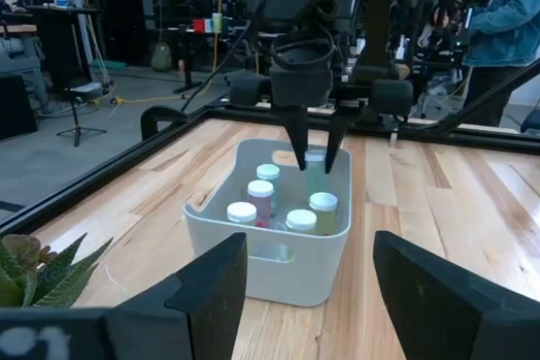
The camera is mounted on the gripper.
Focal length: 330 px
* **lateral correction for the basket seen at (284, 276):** Left 10 mm
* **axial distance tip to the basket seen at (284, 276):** 145 mm
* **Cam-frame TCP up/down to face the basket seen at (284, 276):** Down
